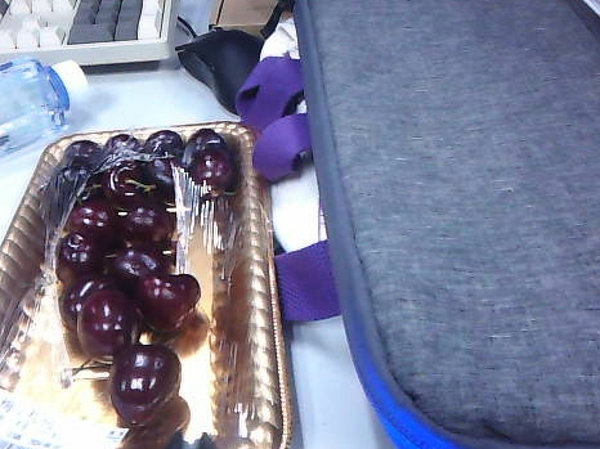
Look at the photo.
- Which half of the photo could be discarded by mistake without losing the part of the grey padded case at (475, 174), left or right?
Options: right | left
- left
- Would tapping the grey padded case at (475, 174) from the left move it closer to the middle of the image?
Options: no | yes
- no
